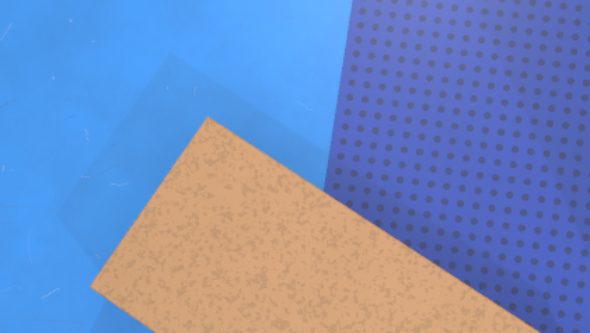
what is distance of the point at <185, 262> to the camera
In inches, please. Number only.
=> 11.3
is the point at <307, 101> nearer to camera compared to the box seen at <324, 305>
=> No
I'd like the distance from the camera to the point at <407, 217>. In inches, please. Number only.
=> 12.3
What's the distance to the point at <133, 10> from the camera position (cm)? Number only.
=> 35.4
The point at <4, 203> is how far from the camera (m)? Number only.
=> 0.334
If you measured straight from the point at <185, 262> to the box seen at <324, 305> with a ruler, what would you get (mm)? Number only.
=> 73
